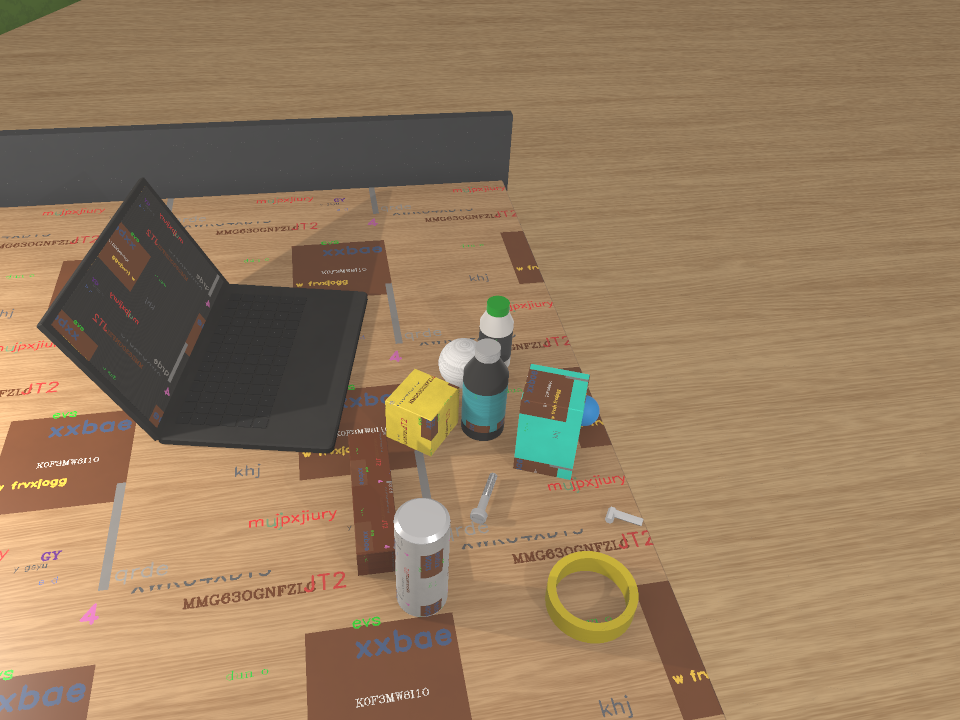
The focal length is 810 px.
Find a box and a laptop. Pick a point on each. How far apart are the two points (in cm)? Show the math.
Box: pixel (422, 412), depth ≈ 95.3 cm
Laptop: pixel (204, 339), depth ≈ 110.9 cm
Offset across the image ≈ 32.4 cm
Depth offset = 110.9 - 95.3 = 15.6 cm
Straight-line distance = √(offset across the image² + depth offset²) = √(32.4² + 15.6²) = 36.0 cm
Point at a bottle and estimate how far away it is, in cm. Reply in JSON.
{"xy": [498, 325], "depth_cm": 105.6}
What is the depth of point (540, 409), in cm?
90.3
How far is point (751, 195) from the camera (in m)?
2.834
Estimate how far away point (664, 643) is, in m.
0.816
